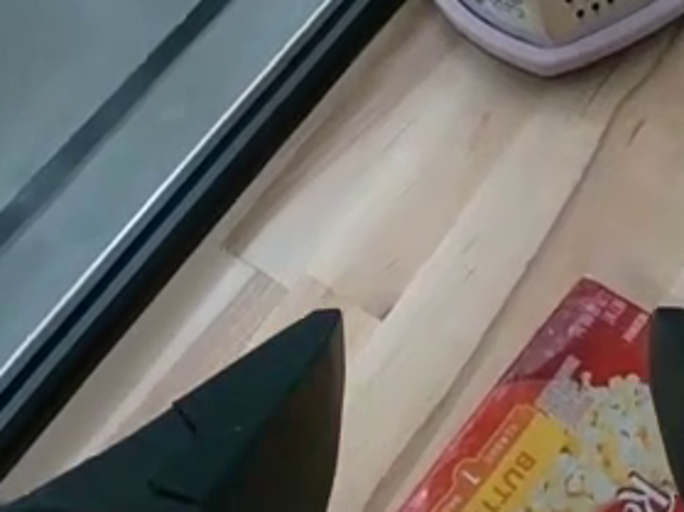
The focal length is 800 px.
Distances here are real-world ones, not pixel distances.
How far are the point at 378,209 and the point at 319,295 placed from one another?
0.04 meters

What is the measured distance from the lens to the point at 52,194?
1.69m

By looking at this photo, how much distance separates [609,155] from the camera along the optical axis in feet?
1.02

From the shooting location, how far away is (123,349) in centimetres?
35.0

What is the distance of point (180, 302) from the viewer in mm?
352

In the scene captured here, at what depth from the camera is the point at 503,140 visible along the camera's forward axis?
0.33 metres

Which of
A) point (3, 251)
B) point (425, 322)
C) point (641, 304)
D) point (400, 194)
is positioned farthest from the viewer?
point (3, 251)

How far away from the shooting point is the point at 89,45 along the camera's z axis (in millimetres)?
1879

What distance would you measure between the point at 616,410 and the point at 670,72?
6.05 inches

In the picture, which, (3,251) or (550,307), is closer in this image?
(550,307)

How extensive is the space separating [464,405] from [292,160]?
5.61 inches

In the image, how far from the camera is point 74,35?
6.287ft

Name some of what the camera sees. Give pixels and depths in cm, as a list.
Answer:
- red popcorn packet (535, 498): 25.1 cm

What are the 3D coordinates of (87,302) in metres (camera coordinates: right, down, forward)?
(-0.106, 0.019, 0.349)

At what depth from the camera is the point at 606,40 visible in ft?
1.03

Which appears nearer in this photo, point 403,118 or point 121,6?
point 403,118

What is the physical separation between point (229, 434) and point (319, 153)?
29.8 cm

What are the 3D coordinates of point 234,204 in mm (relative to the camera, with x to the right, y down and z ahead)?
(-48, -24, 367)
